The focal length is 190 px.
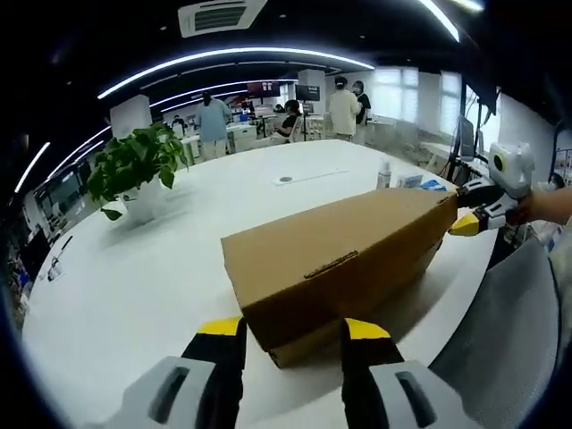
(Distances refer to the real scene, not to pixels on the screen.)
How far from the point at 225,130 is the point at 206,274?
8.877ft

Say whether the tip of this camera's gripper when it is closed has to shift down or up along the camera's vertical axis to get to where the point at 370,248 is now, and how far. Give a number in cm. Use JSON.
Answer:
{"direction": "up", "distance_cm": 4.0}

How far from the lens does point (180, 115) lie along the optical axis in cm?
438.8

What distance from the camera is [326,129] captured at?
8.114ft

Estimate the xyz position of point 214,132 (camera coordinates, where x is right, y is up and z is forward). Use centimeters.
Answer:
(-112.7, 141.7, 221.5)

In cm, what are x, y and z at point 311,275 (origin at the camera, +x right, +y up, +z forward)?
(0.9, -2.4, 10.4)

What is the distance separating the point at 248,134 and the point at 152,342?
123.99 inches

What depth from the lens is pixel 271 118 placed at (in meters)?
2.763

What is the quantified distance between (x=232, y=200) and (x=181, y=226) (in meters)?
0.163

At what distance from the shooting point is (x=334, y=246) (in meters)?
0.129

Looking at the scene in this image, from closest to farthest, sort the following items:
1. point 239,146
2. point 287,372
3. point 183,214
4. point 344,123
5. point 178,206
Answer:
1. point 287,372
2. point 183,214
3. point 178,206
4. point 344,123
5. point 239,146

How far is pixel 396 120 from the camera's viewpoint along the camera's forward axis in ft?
11.790

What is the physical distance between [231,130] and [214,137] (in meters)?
0.478

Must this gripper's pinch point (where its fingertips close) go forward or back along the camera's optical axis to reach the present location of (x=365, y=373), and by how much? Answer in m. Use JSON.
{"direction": "back", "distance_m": 0.070}

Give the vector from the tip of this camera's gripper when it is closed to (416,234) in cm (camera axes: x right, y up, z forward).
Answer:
(11.4, 4.9, 2.2)

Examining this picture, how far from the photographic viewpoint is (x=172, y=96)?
3731mm

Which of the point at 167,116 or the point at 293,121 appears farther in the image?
the point at 167,116

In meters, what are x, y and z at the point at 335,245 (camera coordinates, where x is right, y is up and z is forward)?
(0.029, -0.009, 0.130)

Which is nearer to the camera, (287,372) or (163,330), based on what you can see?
(287,372)

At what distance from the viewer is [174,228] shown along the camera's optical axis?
417 mm

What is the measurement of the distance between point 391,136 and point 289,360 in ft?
15.843

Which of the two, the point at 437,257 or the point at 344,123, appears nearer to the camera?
the point at 437,257

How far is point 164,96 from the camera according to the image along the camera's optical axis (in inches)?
140.98

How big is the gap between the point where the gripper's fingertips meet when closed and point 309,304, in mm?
24

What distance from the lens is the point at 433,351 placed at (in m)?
0.162

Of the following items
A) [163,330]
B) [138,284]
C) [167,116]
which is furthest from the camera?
[167,116]

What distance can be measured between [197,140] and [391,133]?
4.117 metres
